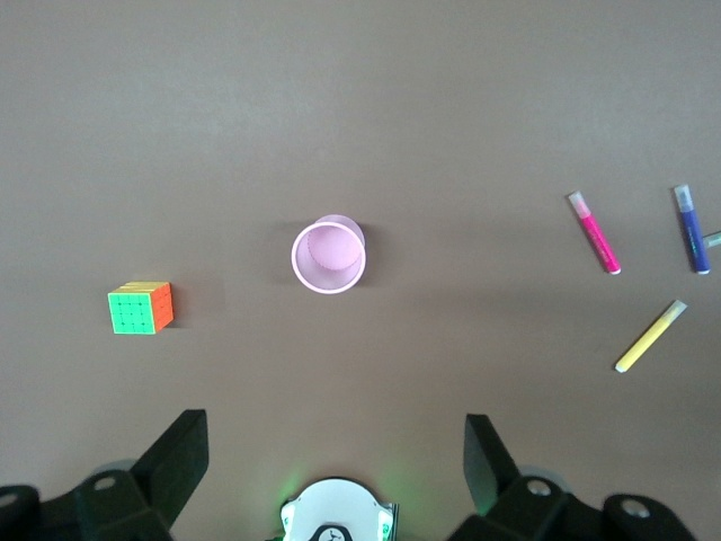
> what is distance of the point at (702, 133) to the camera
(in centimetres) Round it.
Roughly 57cm.
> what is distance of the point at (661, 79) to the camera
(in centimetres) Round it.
Roughly 55cm.
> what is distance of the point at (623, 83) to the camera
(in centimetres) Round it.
Roughly 56cm.
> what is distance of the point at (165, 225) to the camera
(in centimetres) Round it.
Roughly 63cm.
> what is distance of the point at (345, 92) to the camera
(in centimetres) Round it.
Roughly 57cm.
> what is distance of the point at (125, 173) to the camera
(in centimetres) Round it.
Roughly 61cm.
